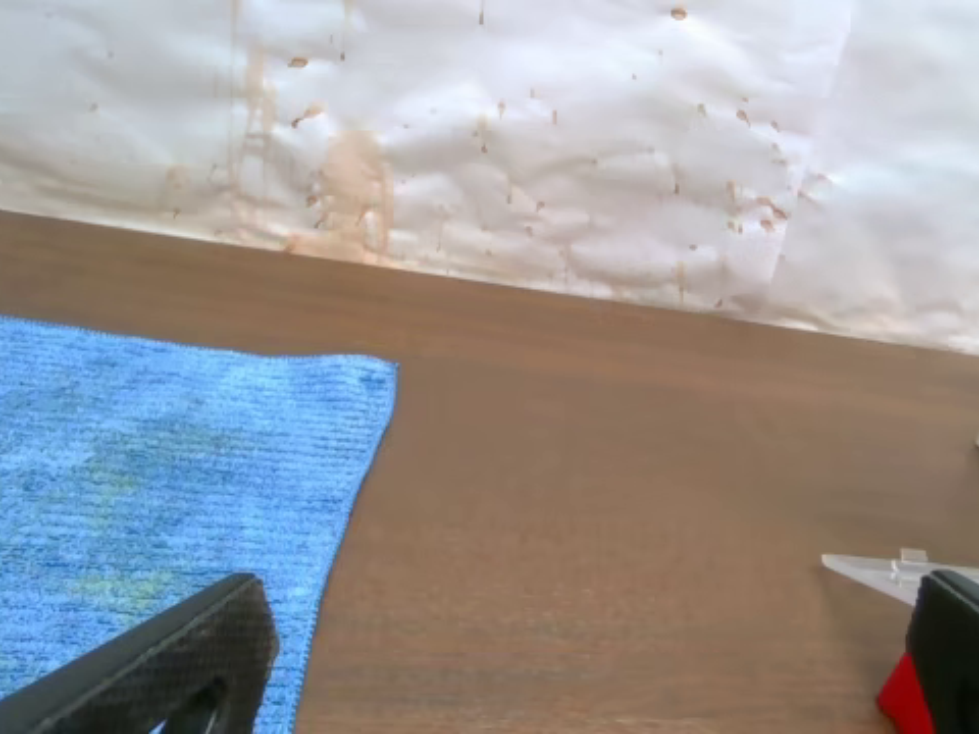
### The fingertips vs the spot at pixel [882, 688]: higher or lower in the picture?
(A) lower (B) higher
(B) higher

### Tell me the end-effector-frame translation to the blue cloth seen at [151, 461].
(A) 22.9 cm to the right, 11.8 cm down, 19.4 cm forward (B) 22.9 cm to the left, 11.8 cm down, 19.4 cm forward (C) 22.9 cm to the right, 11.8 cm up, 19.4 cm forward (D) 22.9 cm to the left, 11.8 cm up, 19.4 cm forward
(B) 22.9 cm to the left, 11.8 cm down, 19.4 cm forward

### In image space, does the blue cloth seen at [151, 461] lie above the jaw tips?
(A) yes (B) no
(A) yes

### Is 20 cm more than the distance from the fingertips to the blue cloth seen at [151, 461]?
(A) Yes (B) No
(B) No

